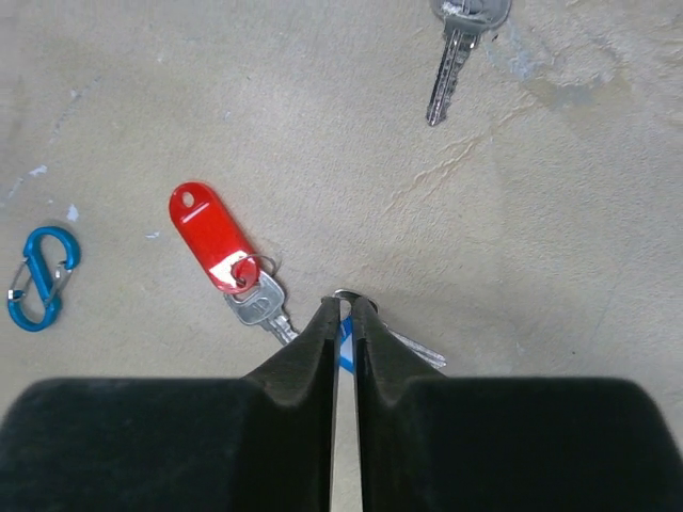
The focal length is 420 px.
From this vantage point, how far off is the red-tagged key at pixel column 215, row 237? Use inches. 6.5 inches
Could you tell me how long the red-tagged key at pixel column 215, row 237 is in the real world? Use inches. 1.9 inches
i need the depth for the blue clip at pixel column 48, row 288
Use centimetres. 18.1 centimetres
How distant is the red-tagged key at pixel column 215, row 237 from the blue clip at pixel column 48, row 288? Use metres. 0.083 metres
